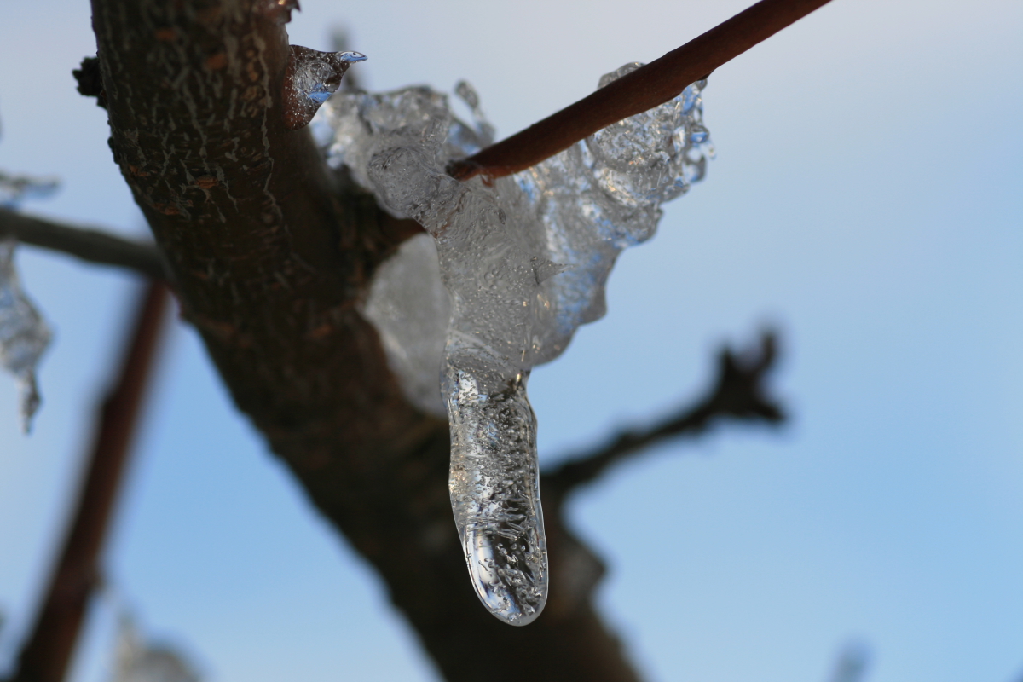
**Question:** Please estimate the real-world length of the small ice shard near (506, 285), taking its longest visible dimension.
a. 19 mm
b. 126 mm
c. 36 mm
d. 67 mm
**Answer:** d

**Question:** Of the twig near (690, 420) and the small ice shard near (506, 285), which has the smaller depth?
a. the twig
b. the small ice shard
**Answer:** b

